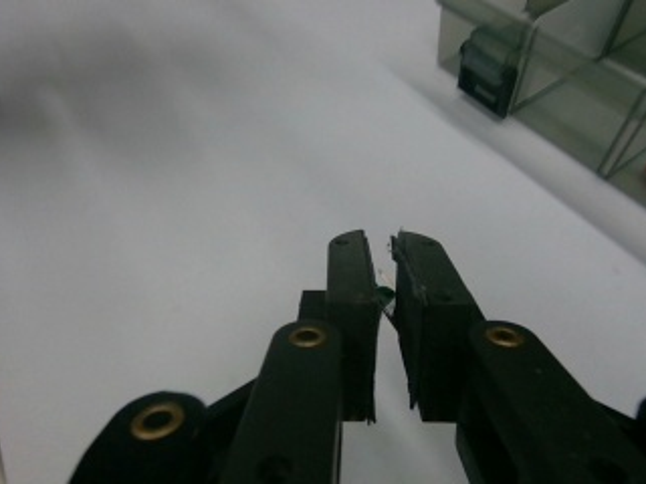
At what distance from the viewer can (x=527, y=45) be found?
156 mm

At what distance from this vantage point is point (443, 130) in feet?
0.618

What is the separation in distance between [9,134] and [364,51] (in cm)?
18.1

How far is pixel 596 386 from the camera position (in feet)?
0.408

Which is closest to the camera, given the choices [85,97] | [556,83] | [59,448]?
[59,448]

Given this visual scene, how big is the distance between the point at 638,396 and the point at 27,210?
23.4 cm

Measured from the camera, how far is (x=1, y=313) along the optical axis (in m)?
0.164

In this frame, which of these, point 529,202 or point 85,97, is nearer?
point 529,202

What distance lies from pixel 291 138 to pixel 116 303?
98 millimetres

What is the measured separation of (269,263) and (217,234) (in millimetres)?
26

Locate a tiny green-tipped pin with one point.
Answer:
[382, 295]

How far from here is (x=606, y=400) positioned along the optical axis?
0.121 metres

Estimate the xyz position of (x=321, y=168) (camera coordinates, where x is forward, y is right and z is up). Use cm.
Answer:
(18.4, 0.0, 3.1)

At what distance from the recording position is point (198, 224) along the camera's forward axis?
0.574 feet

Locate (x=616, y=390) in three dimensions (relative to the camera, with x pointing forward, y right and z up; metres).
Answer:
(0.123, 0.086, -0.043)

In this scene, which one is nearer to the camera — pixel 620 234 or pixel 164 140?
pixel 620 234

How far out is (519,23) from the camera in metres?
0.155

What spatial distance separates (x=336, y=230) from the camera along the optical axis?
0.166 meters
